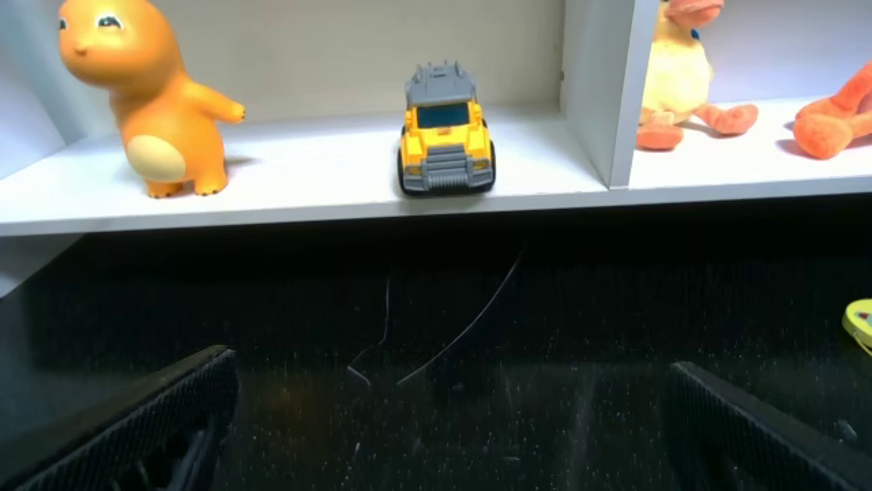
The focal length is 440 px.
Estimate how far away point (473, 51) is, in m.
0.419
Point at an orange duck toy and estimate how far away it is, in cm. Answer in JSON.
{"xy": [834, 120], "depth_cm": 28.3}
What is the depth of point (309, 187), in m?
0.327
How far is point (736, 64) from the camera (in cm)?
38.6
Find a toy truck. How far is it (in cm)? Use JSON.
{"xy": [446, 156], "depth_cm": 26.5}
